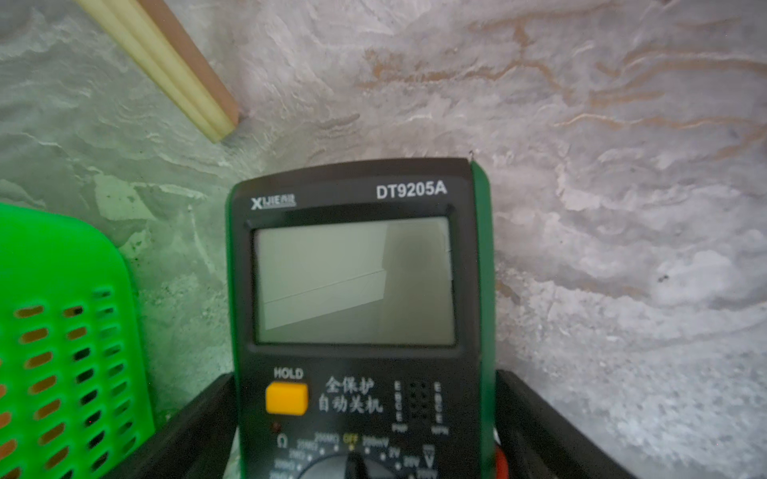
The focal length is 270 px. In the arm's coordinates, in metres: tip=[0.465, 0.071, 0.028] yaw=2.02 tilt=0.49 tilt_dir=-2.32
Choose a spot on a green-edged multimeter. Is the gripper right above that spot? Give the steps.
Green-edged multimeter: at (357, 282)
Spot straight below the gripper: (369, 388)
Error right in the image: about -0.002 m
Error up in the image: about 0.038 m
Image right, in the arm's axes = (cos(yaw), sin(yaw)) = (cos(2.02), sin(2.02)) = (-0.434, 0.901)
Image up, in the arm's axes = (-sin(yaw), cos(yaw)) = (-0.901, -0.434)
Move = error right * image right + error up * image up = -0.002 * (-0.434, 0.901) + 0.038 * (-0.901, -0.434) = (-0.033, -0.018) m
Goal = tip + move = (0.465, 0.071) + (-0.033, -0.018) = (0.432, 0.053) m
Distance to move = sqrt((-0.033)^2 + (-0.018)^2) = 0.038 m
Lined up (within 0.02 m)? 0.038 >= 0.02, so no
